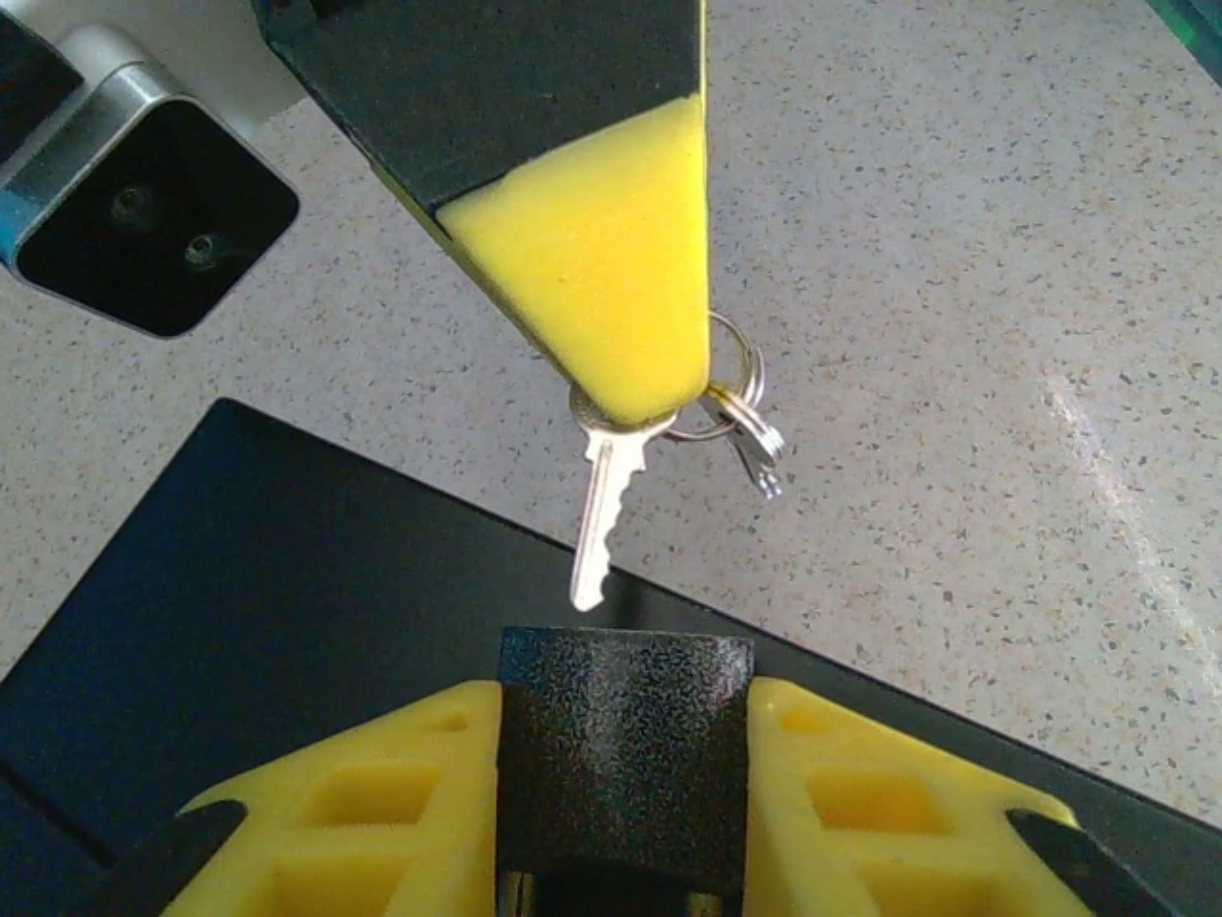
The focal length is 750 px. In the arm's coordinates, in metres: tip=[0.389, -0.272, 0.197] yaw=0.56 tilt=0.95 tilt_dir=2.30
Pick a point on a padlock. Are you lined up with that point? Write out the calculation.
Padlock: pixel (621, 755)
Going straight down, the gripper lands at: (621, 730)
Gap right in the picture ≈ 0.002 m
Gap up in the picture ≈ -0.004 m
Picture right, in the arm's axes = (cos(yaw), sin(yaw)) = (cos(0.56), sin(0.56)) = (0.847, 0.531)
Picture up, in the arm's axes = (-sin(yaw), cos(yaw)) = (-0.531, 0.847)
Move = gap right × picture right + gap up × picture up = 0.002 × (0.847, 0.531) + (-0.004) × (-0.531, 0.847) = (0.004, -0.002) m
Target = tip + move = (0.389, -0.272) + (0.004, -0.002) = (0.393, -0.274) m
Distance to move = √(0.004² + (-0.002)²) = 0.004 m
Lined up (within 0.02 m)? 0.004 < 0.02, so yes
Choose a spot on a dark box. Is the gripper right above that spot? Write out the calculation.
Dark box: pixel (251, 612)
Going straight down, the gripper lands at: (621, 730)
Gap right in the picture ≈ -0.065 m
Gap up in the picture ≈ 0.020 m
Picture right, in the arm's axes = (cos(yaw), sin(yaw)) = (cos(0.56), sin(0.56)) = (0.847, 0.531)
Picture up, in the arm's axes = (-sin(yaw), cos(yaw)) = (-0.531, 0.847)
Move = gap right × picture right + gap up × picture up = -0.065 × (0.847, 0.531) + 0.020 × (-0.531, 0.847) = (-0.066, -0.018) m
Target = tip + move = (0.389, -0.272) + (-0.066, -0.018) = (0.323, -0.290) m
Distance to move = √((-0.066)² + (-0.018)²) = 0.068 m
Lined up (within 0.02 m)? 0.068 ≥ 0.02, so no
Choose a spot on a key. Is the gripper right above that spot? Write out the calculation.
Key: pixel (606, 512)
Going straight down, the gripper lands at: (621, 730)
Gap right in the picture ≈ -0.001 m
Gap up in the picture ≈ 0.027 m
Picture right, in the arm's axes = (cos(yaw), sin(yaw)) = (cos(0.56), sin(0.56)) = (0.847, 0.531)
Picture up, in the arm's axes = (-sin(yaw), cos(yaw)) = (-0.531, 0.847)
Move = gap right × picture right + gap up × picture up = -0.001 × (0.847, 0.531) + 0.027 × (-0.531, 0.847) = (-0.015, 0.022) m
Target = tip + move = (0.389, -0.272) + (-0.015, 0.022) = (0.374, -0.250) m
Distance to move = √((-0.015)² + 0.022²) = 0.027 m
Lined up (within 0.02 m)? 0.027 ≥ 0.02, so no
